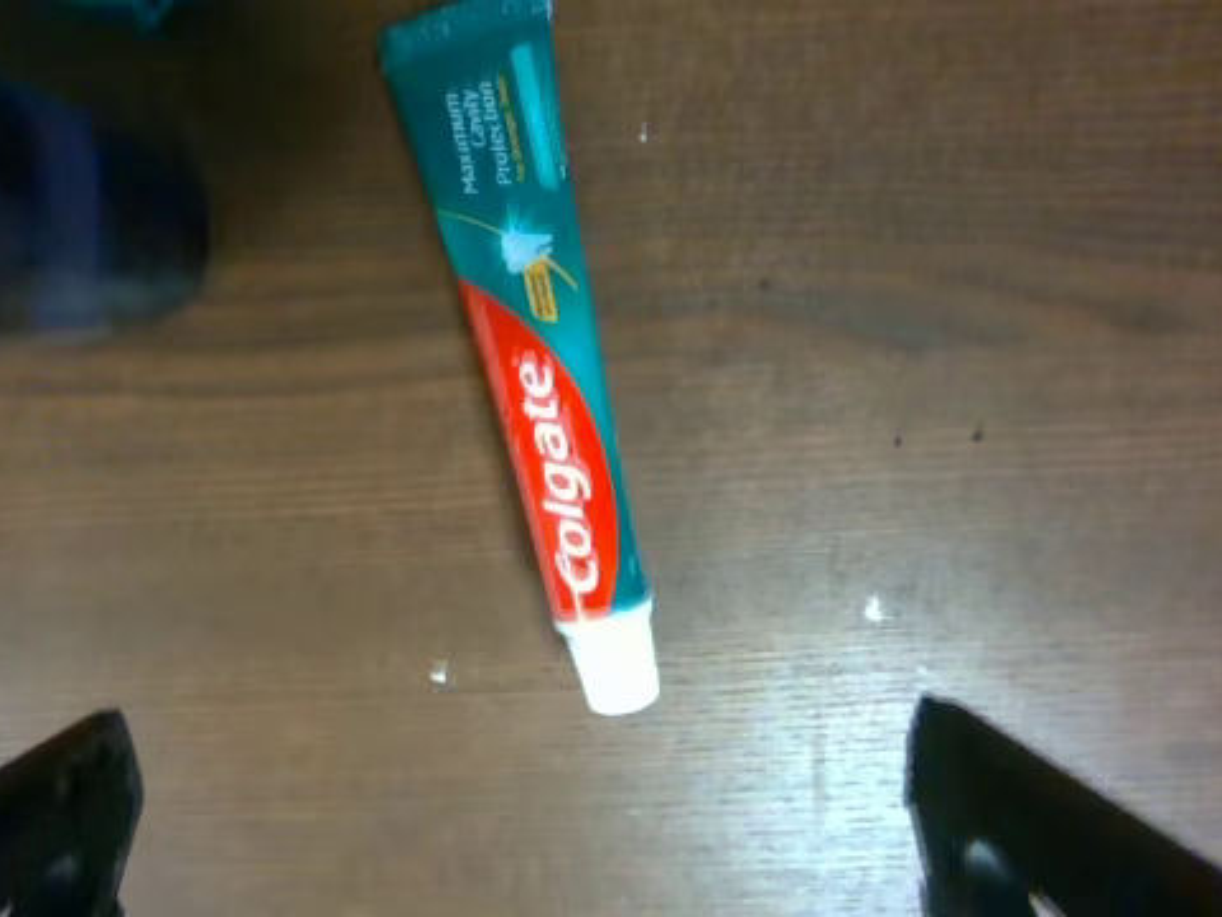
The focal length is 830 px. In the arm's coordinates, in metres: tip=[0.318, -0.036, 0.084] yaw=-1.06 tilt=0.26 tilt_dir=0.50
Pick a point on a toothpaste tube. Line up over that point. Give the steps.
Toothpaste tube: pixel (467, 59)
Spot straight below the gripper: (492, 540)
Gap right in the picture ≈ -0.005 m
Gap up in the picture ≈ 0.099 m
Picture right, in the arm's axes = (cos(yaw), sin(yaw)) = (cos(-1.06), sin(-1.06)) = (0.489, -0.872)
Picture up, in the arm's axes = (-sin(yaw), cos(yaw)) = (0.872, 0.489)
Move = gap right × picture right + gap up × picture up = -0.005 × (0.489, -0.872) + 0.099 × (0.872, 0.489) = (0.084, 0.053) m
New position = tip + move = (0.318, -0.036) + (0.084, 0.053) = (0.402, 0.017) m
Distance to move = √(0.084² + 0.053²) = 0.099 m
Already lined up (within 0.02 m)? 0.099 ≥ 0.02, so no
